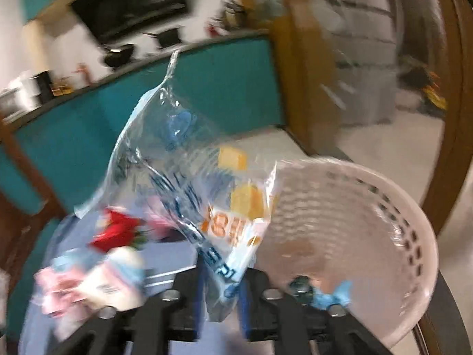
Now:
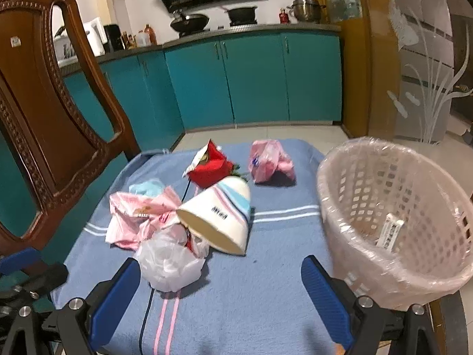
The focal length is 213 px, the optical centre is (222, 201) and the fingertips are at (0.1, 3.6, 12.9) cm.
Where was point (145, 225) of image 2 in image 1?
[65, 298]
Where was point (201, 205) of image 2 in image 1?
[91, 284]
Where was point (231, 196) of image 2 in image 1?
[117, 270]
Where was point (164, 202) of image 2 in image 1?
[73, 278]
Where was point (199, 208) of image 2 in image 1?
[90, 288]
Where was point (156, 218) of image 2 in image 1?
[70, 292]
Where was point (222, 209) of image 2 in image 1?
[109, 284]
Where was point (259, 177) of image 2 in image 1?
[156, 235]
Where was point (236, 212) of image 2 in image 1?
[122, 285]
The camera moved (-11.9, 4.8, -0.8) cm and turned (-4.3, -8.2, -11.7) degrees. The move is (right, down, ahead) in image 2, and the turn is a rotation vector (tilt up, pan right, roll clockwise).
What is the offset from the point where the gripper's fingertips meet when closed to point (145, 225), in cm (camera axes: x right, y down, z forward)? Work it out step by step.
Match in image 1: (65, 298)
Lens distortion: too large to triangulate
Depth by eye ~ 28.0 cm
Right of the camera ~ -10.7 cm
Down from the camera ~ 3.3 cm
From the fingertips = (right, down, depth) - fingertips = (-10.7, 3.3, 28.0) - (0.1, 3.6, 12.9) = (-10.8, -0.3, 15.1) cm
Between the fingers? no
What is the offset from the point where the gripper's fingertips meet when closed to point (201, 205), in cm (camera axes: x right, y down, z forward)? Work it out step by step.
Match in image 1: (91, 284)
Lens distortion: too large to triangulate
Depth by eye ~ 23.6 cm
Right of the camera = (x - centre x) * depth / focal length = (201 - 222) * 23.6 / 213 = -2.3 cm
Down from the camera = (y - centre y) * depth / focal length = (205 - 201) * 23.6 / 213 = 0.4 cm
From the fingertips = (right, down, depth) - fingertips = (-2.3, 0.4, 23.6) - (0.1, 3.6, 12.9) = (-2.4, -3.2, 10.7) cm
Between the fingers? no
